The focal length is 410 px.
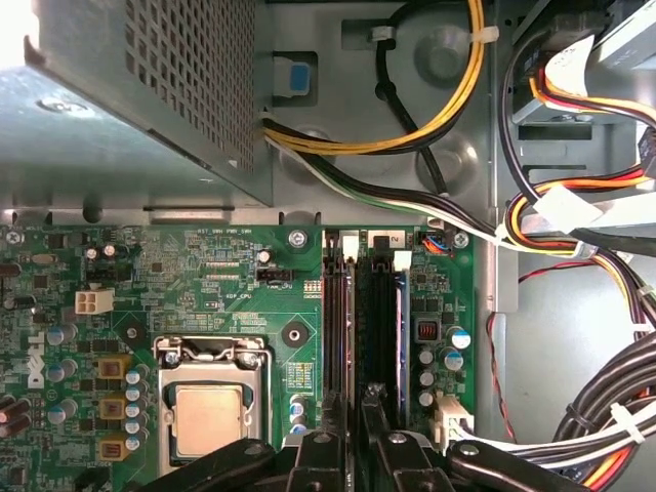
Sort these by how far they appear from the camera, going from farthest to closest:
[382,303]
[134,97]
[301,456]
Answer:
[382,303]
[301,456]
[134,97]

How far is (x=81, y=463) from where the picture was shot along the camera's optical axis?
18.6 centimetres

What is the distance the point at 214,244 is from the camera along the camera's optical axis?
0.185 metres

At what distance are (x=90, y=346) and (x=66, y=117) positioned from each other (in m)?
0.157

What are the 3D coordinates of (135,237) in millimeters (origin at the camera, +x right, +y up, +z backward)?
(-88, 7, -186)

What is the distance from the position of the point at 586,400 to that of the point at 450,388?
52 millimetres

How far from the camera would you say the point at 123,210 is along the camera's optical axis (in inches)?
7.52

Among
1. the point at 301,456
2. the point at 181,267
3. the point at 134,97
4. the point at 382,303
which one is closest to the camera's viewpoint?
the point at 134,97

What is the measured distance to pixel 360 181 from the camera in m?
0.179

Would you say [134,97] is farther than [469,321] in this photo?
No

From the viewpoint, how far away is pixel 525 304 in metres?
0.192

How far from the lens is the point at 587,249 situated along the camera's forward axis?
148mm

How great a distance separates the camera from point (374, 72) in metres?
0.192

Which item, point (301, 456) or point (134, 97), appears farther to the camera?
point (301, 456)

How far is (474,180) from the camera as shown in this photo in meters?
0.191

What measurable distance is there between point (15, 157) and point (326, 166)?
4.39 inches

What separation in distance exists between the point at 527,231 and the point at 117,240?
17.7 centimetres

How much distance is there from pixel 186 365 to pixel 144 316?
0.030 m

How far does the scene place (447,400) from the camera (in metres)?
0.169

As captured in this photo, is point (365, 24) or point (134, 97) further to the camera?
point (365, 24)

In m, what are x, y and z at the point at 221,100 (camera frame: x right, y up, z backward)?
(-0.029, 0.042, -0.113)

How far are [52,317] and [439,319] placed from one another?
0.176 meters

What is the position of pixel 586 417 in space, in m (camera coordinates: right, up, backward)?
(0.086, -0.055, -0.133)
